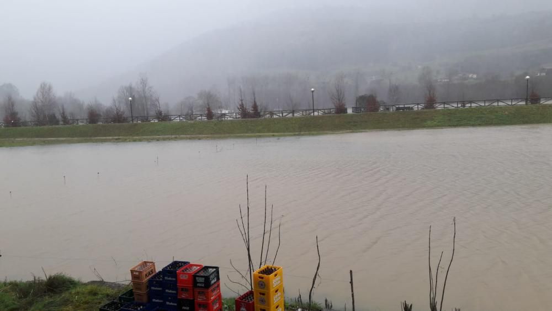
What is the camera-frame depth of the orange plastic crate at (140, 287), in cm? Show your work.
Edges: (132, 286), (148, 286)
Real size across the line of sight ≈ 20.2 cm
Size in pixels = 148 - 132 = 16 px
Focal length ≈ 420 px
Depth = focal length * real size / size in pixels = 420 * 20.2 / 16 = 530.2 cm
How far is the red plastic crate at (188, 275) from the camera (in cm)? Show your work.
Edges: (177, 284), (203, 265)
Real size across the line of sight ≈ 38.1 cm
Size in pixels = sqrt((203 - 177)^2 + (284 - 265)^2) = 32 px
Depth = focal length * real size / size in pixels = 420 * 38.1 / 32 = 500.1 cm
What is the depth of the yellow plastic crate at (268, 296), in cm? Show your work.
Edges: (253, 295), (284, 295)
Real size across the line of sight ≈ 34.7 cm
Size in pixels = 284 - 253 = 31 px
Depth = focal length * real size / size in pixels = 420 * 34.7 / 31 = 470.1 cm
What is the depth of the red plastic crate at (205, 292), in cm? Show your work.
Edges: (194, 296), (220, 289)
Real size across the line of sight ≈ 31.9 cm
Size in pixels = sqrt((220 - 194)^2 + (296 - 289)^2) = 27 px
Depth = focal length * real size / size in pixels = 420 * 31.9 / 27 = 496.2 cm
